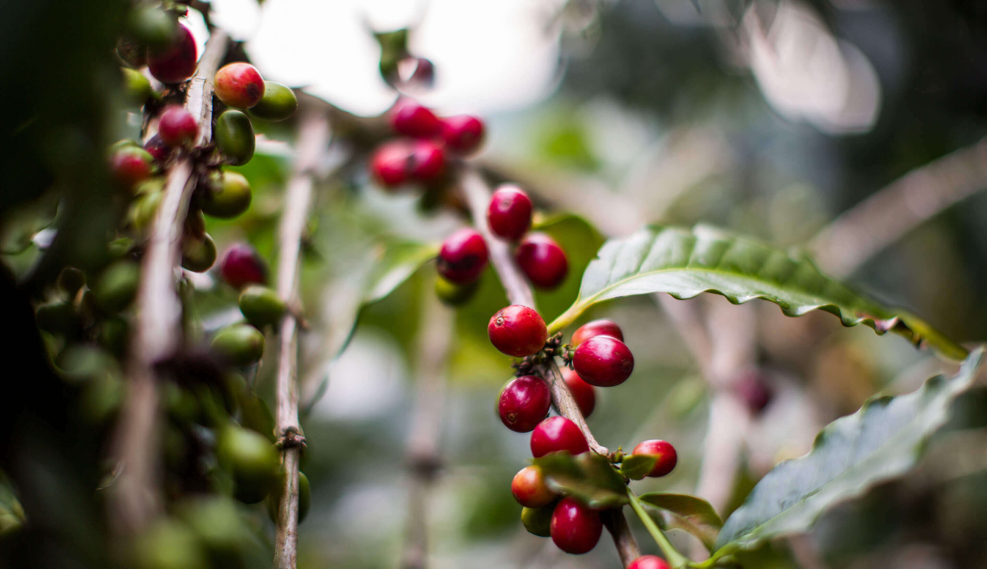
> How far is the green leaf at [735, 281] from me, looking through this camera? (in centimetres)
19.7 cm
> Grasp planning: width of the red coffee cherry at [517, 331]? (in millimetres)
12 mm
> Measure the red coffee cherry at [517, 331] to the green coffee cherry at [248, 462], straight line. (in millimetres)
70 mm
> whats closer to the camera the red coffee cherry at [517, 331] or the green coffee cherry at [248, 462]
The green coffee cherry
